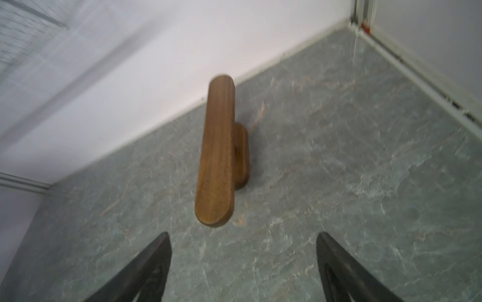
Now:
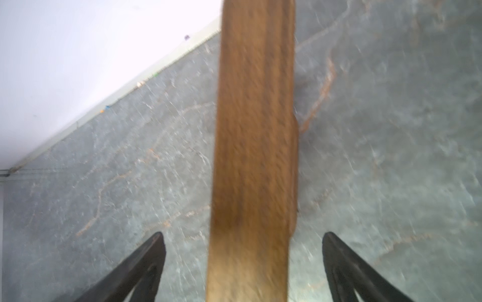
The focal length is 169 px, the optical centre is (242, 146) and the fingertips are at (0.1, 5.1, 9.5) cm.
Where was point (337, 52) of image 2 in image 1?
[266, 100]
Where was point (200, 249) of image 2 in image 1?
[188, 200]
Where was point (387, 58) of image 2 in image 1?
[284, 100]
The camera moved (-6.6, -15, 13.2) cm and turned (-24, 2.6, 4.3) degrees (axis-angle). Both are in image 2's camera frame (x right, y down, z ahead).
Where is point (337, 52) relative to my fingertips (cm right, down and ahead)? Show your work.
Match in image 1: (266, 100)
Lens distortion: small
With the camera's turn undone = (266, 100) rotated by (24, -2.6, -4.3) degrees = (256, 7)
Parallax in x = 256 - 337 = -81 px
Pixels from centre = 256 - 242 = 14 px
Depth = (focal length * move right - pixels from centre * move ahead) / parallax = (169 * (-6.6) - 14 * 13.2) / (-81) = (-1115.4 - 184.8) / (-81) = -1300.2 / (-81) = 16.1 cm
Right of the camera ≈ 9.1 cm
Down from the camera ≈ -8.4 cm
Offset = (right, down, depth) - fingertips = (9.1, -8.4, 16.1) - (0.1, 5.1, 9.5) = (9.0, -13.5, 6.6) cm
Would the fingertips close on that exact spot? no
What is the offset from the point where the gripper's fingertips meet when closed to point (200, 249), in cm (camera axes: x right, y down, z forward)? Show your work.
Match in image 1: (188, 200)
Lens distortion: small
With the camera's turn undone = (188, 200) rotated by (24, -2.6, -4.3) degrees = (184, 132)
Parallax in y = 132 - 249 = -117 px
Pixels from centre = 132 - 146 = -14 px
Depth = (focal length * move down - pixels from centre * move ahead) / parallax = (169 * (-15) - (-14) * 13.2) / (-117) = (-2535 - (-184.8)) / (-117) = -2350.2 / (-117) = 20.1 cm
Right of the camera ≈ -5.0 cm
Down from the camera ≈ 11.3 cm
Offset = (right, down, depth) - fingertips = (-5.0, 11.3, 20.1) - (0.1, 5.1, 9.5) = (-5.1, 6.2, 10.6) cm
Would the fingertips close on that exact spot? no
